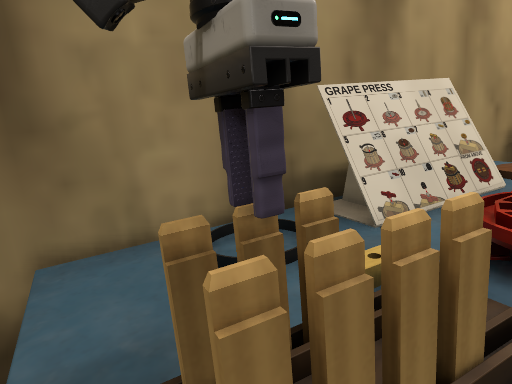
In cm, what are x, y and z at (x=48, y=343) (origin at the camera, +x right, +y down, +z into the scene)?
(-22.4, 16.4, 37.1)

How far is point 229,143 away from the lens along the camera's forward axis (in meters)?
0.259

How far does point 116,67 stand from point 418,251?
584 millimetres

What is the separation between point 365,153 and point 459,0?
0.689 metres

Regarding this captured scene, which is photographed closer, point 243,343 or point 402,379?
point 243,343

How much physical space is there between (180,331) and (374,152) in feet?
1.840

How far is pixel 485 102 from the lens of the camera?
1.131 meters

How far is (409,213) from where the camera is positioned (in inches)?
8.01

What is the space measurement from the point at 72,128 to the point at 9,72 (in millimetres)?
117

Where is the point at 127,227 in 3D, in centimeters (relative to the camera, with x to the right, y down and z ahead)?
(-24.6, 6.8, 65.6)

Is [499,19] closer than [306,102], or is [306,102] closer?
[306,102]

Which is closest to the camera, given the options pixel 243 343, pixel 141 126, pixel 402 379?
pixel 243 343

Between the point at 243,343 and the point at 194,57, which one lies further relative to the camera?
the point at 194,57

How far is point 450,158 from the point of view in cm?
76.4

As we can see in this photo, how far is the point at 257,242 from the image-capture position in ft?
0.827

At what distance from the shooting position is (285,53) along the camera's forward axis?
18.8 centimetres

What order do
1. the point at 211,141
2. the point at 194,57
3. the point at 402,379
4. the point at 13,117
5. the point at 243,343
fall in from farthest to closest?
1. the point at 211,141
2. the point at 13,117
3. the point at 194,57
4. the point at 402,379
5. the point at 243,343

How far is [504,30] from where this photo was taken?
44.04 inches

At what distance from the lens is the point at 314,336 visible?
7.18 inches

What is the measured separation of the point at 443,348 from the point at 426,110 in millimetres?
679

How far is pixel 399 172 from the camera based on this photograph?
0.689 meters

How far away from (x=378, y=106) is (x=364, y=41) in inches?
8.84

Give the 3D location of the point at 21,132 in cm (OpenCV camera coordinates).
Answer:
(-37.9, -9.6, 55.5)
